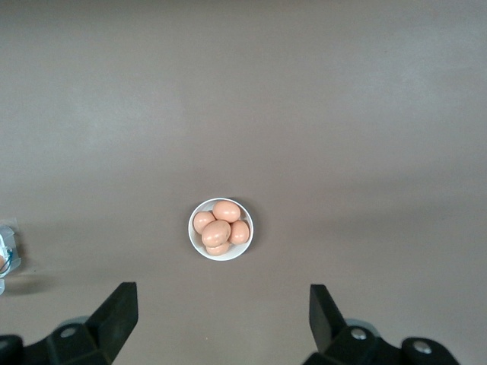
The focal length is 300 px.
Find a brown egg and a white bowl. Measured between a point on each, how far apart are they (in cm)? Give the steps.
Brown egg: at (215, 235), depth: about 51.3 cm
White bowl: at (236, 250), depth: about 54.8 cm
Difference across the image: about 4.9 cm
Depth difference = 54.8 - 51.3 = 3.5 cm
Distance = sqrt(difference across the image^2 + depth difference^2) = sqrt(4.9^2 + 3.5^2) = 6.0 cm
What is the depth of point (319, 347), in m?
0.128
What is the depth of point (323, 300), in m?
0.127
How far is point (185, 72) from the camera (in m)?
0.541
